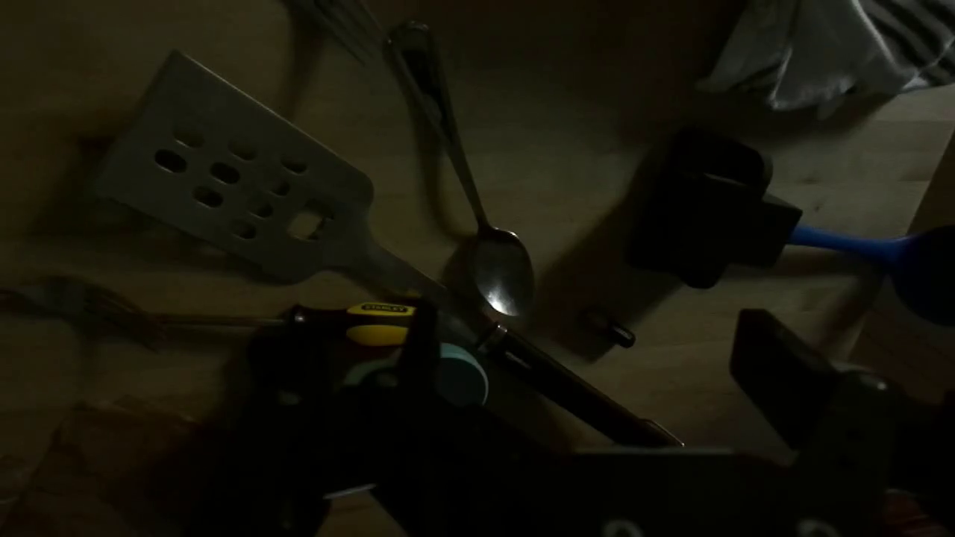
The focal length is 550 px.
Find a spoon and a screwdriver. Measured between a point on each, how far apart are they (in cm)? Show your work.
Spoon: at (498, 259), depth ≈ 37.0 cm
Screwdriver: at (373, 323), depth ≈ 35.3 cm
Gap across the image ≈ 9.1 cm
Depth gap = 37.0 - 35.3 = 1.7 cm
Total distance = sqrt(gap across the image^2 + depth gap^2) = sqrt(9.1^2 + 1.7^2) = 9.3 cm
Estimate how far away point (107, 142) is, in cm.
28.7
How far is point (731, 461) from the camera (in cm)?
9.2
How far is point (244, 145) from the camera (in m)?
0.295
